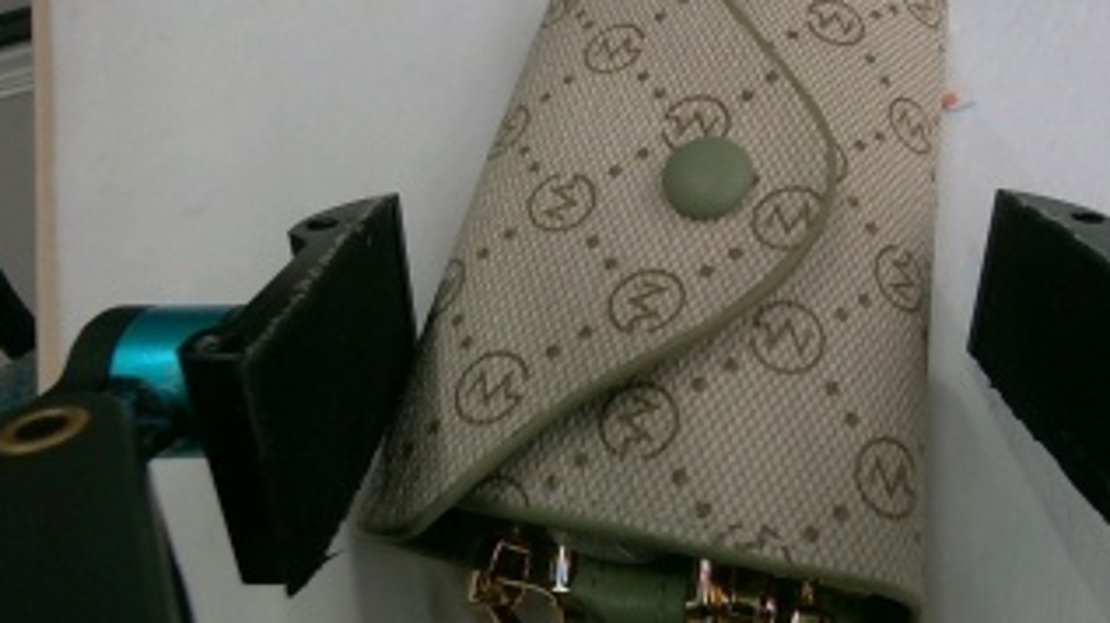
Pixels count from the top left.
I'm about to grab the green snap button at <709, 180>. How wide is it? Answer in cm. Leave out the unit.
1.0
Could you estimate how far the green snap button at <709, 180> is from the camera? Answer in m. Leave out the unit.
0.086
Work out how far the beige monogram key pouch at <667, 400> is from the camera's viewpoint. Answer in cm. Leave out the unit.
8.0
